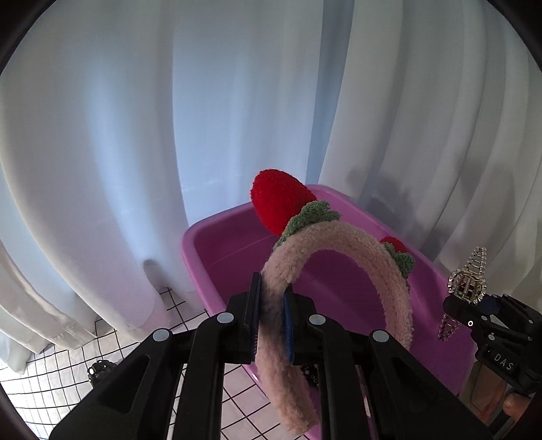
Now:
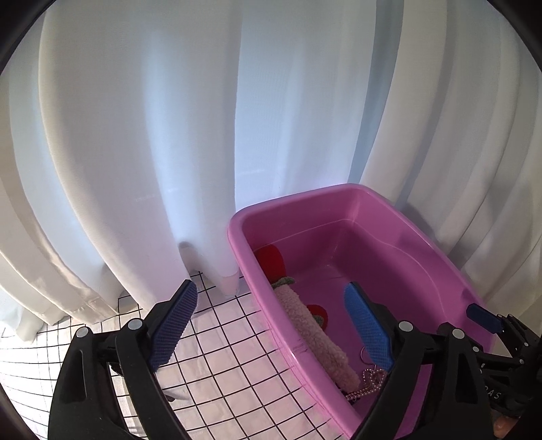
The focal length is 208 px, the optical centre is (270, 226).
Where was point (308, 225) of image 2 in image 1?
[267, 231]
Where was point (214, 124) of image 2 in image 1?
[152, 141]
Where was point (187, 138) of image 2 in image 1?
[131, 158]
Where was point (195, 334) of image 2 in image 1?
hidden
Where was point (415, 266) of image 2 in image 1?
hidden
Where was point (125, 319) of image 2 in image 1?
[103, 341]
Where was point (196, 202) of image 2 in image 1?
[149, 220]
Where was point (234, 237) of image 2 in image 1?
[186, 253]
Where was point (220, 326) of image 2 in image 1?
hidden
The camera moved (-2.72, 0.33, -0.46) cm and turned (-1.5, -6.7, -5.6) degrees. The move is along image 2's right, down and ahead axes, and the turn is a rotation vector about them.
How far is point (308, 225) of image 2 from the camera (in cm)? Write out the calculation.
Match in image 1: (267, 231)
Lens distortion: small
Without the rotation = (267, 231) rotated by (1.5, 6.7, 5.6) degrees = (291, 226)
Disparity in x = 291 − 308 = -17 px
Pixels from centre = 291 − 270 = 21 px
Depth = (focal length × move right − pixels from centre × move ahead) ÷ disparity = (208 × (-2.72) − 21 × (-0.46)) ÷ (-17) = (-565.76 − (-9.66)) ÷ (-17) = -556.1 ÷ (-17) = 32.7 cm
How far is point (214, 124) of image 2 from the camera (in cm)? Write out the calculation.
Match in image 1: (152, 141)
Lens distortion: too large to triangulate
Depth by eye ≈ 16.0 cm
